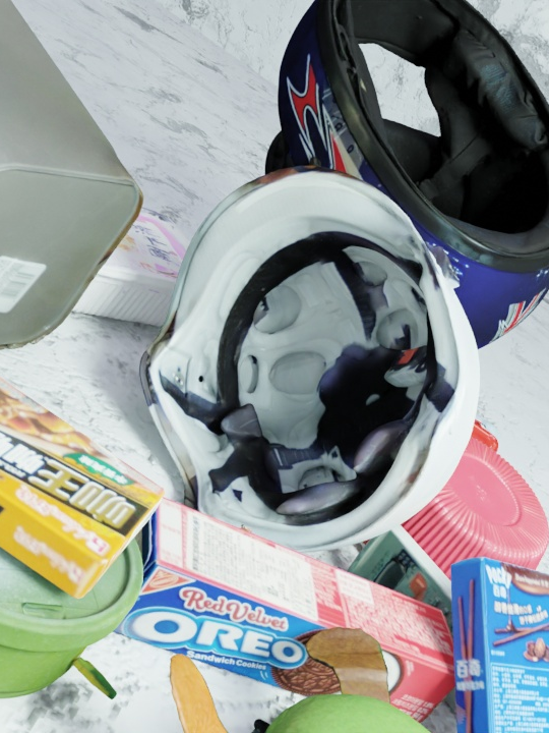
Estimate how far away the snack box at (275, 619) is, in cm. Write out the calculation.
Opposite edges: (144, 567), (453, 673)
Actual size ≈ 18.6 cm
Apparent size = √((453 - 144)² + (673 - 567)²) = 327 px
Focal length ≈ 930 px
Depth = focal length · actual size / apparent size = 930 · 18.6 / 327 = 52.9 cm
